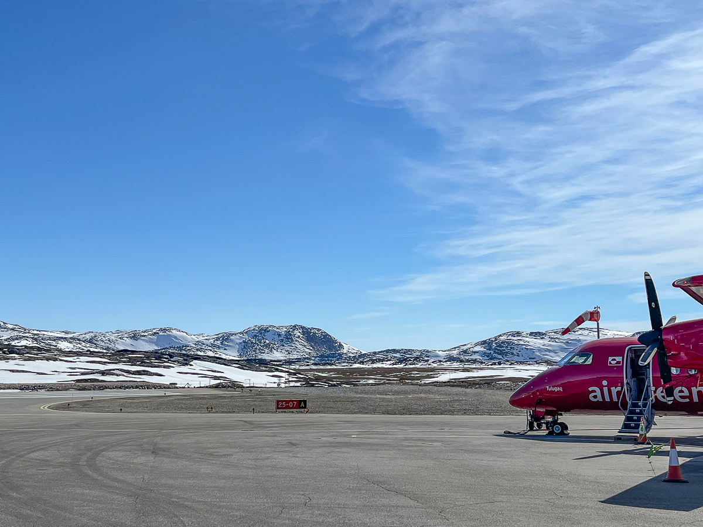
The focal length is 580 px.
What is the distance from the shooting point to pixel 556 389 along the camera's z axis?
2845cm

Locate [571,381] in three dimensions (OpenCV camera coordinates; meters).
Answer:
(10.70, 5.74, 28.34)

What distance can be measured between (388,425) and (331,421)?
457 centimetres

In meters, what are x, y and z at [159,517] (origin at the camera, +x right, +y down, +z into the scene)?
(-3.60, 4.78, 10.94)

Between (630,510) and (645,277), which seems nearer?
(630,510)

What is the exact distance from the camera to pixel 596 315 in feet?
126

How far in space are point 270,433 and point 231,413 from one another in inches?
678

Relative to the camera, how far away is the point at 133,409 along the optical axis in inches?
1919

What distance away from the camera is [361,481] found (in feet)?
48.4

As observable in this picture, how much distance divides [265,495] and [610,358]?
21000mm

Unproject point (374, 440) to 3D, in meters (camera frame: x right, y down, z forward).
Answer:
(0.97, 7.58, 25.00)

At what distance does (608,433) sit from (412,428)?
32.6 ft

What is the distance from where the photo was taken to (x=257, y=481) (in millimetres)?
14773

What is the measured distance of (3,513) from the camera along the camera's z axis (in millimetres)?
11242

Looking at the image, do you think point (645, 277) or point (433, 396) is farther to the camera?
point (433, 396)

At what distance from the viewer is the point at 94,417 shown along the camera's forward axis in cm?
3900

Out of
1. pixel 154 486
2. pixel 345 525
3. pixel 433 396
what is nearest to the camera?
pixel 345 525

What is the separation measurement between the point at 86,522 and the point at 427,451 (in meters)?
13.1

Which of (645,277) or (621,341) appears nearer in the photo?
(645,277)

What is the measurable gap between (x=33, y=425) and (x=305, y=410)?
19.7 meters

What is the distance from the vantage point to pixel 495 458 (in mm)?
19375

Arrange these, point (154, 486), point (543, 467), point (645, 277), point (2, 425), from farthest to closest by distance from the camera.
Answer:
point (2, 425) > point (645, 277) > point (543, 467) > point (154, 486)

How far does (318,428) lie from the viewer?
30.7 meters
